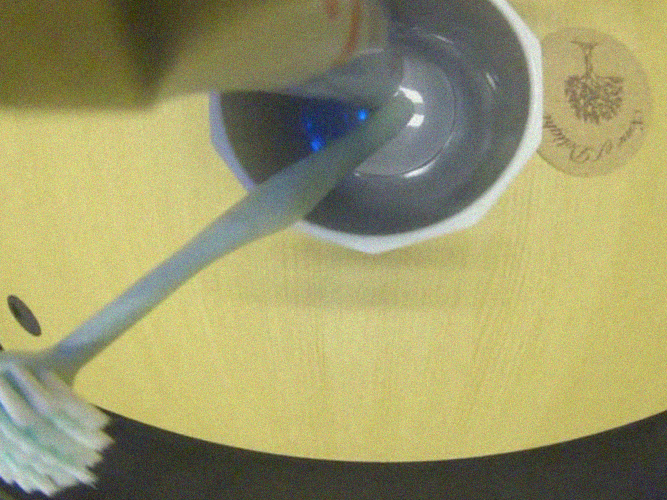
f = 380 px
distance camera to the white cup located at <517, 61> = 6.7cm
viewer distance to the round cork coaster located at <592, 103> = 14.5cm
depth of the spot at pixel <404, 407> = 25.5cm
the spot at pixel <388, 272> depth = 20.4cm
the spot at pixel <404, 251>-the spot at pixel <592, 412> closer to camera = the spot at pixel <404, 251>
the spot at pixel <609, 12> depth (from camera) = 11.8cm
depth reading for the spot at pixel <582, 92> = 14.4cm
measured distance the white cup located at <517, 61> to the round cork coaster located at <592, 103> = 12.8cm
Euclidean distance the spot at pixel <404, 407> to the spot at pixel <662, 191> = 25.2cm
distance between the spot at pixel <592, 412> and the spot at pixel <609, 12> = 38.1cm
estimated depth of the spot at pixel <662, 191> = 16.0cm
